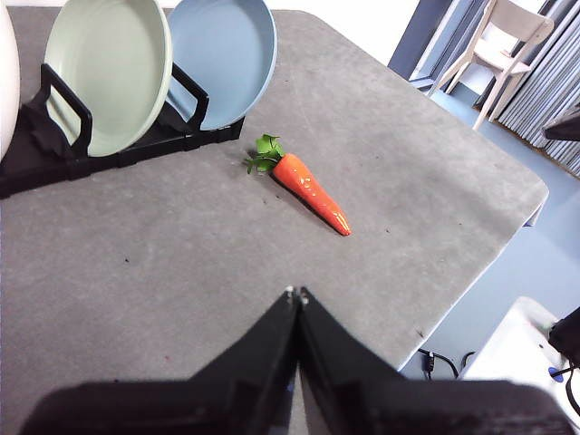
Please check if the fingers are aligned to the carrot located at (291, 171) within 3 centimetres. No.
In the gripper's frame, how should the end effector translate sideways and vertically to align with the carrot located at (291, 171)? Left 0.7 centimetres, then down 6.4 centimetres.
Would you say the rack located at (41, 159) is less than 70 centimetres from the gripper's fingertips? Yes.
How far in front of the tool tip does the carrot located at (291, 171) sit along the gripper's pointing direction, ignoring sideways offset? About 42.8 centimetres.
